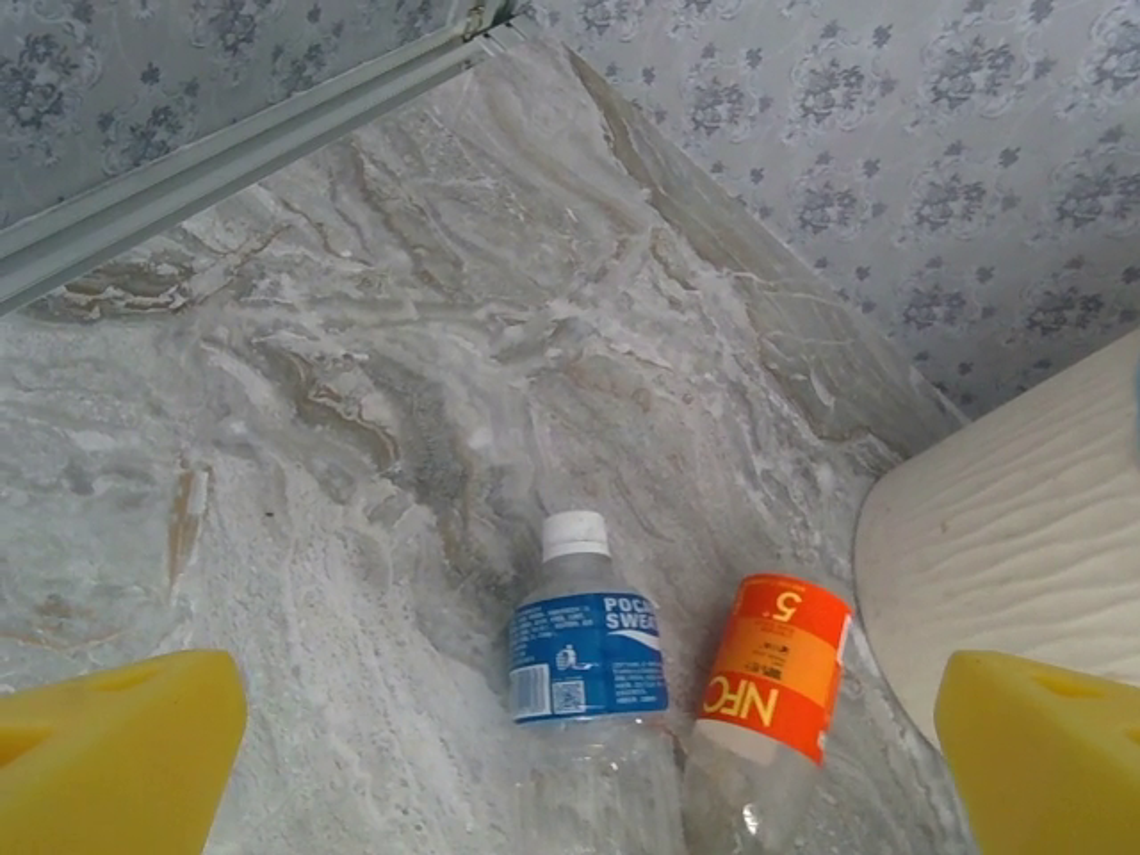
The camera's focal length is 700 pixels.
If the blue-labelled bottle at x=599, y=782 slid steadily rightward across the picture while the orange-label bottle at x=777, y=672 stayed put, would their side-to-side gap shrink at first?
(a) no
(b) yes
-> b
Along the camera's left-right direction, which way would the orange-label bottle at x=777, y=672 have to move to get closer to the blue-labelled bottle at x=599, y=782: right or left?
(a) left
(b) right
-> a
